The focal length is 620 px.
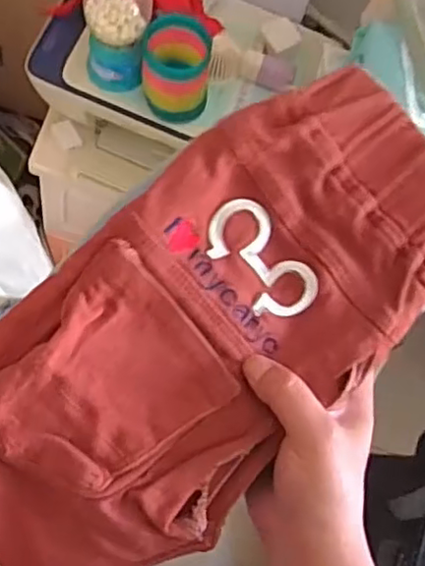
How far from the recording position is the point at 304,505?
0.972 ft

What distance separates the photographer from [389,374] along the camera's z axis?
1.89m

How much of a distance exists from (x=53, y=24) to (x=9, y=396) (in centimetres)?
78.7

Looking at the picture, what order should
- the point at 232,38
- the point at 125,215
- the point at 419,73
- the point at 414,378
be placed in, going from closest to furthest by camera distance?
the point at 125,215
the point at 419,73
the point at 232,38
the point at 414,378

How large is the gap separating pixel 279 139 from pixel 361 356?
0.363ft

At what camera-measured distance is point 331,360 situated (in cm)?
31.7

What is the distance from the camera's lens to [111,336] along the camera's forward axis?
290 mm

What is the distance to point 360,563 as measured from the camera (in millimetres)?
299

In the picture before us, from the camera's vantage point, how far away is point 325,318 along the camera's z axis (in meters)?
0.32

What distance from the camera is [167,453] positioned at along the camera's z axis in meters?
0.30

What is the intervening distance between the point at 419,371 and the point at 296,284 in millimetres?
1611

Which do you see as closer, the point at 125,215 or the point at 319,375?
the point at 125,215

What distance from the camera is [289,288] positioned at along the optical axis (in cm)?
31.4

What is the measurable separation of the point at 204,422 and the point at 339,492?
0.240ft

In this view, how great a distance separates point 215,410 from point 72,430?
7.2 cm

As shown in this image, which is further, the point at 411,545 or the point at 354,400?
the point at 411,545

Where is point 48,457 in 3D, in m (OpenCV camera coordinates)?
(-0.079, 0.084, 0.287)

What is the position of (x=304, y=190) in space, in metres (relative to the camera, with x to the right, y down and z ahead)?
(0.041, -0.040, 0.305)

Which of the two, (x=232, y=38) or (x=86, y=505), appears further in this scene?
(x=232, y=38)

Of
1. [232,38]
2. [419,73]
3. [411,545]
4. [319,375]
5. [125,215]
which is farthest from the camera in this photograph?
[232,38]

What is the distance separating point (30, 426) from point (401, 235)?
0.20 m

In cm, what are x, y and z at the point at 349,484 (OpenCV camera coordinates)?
(6.7, 9.9, 30.4)

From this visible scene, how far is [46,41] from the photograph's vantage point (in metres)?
0.94
